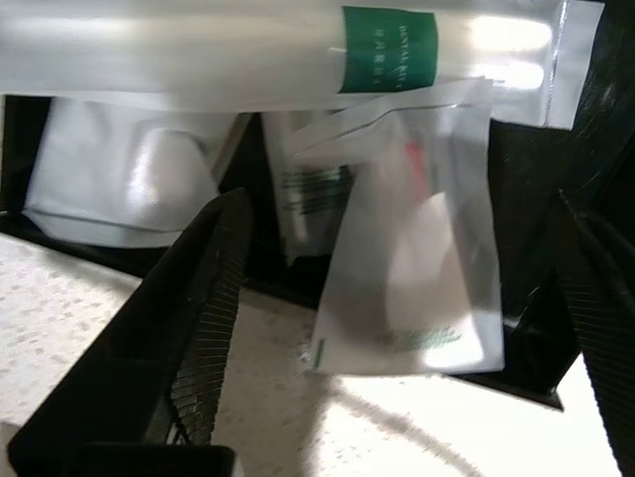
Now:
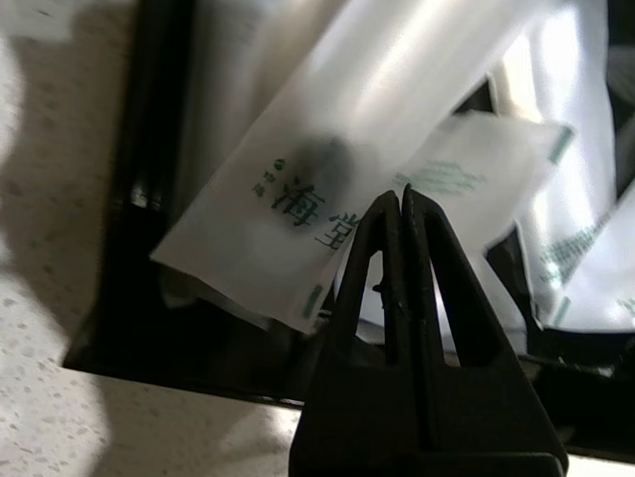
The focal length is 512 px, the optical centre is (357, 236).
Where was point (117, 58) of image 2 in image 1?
out of view
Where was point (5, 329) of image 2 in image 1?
out of view
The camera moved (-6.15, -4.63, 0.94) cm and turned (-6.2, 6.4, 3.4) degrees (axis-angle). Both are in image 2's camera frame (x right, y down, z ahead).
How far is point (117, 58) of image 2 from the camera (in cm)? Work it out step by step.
Same point in image 1: out of view, so can't triangulate
Depth ≈ 14.2 cm
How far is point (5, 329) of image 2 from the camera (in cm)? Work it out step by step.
Same point in image 1: out of view, so can't triangulate
Depth ≈ 17.8 cm
